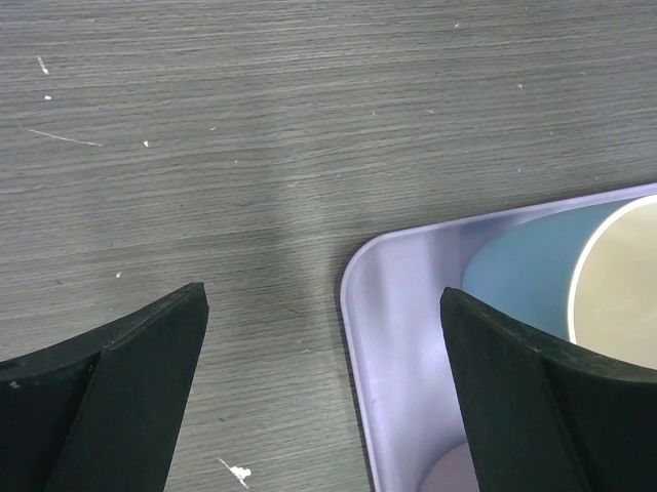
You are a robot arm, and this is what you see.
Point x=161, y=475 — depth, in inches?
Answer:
Close to 4.3 in.
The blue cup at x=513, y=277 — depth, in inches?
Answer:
Close to 6.8 in.
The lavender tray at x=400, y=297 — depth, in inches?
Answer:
Close to 9.1 in.
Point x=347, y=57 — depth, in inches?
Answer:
Close to 9.2 in.
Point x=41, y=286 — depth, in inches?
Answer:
Close to 8.2 in.
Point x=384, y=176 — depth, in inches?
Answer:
Close to 9.2 in.
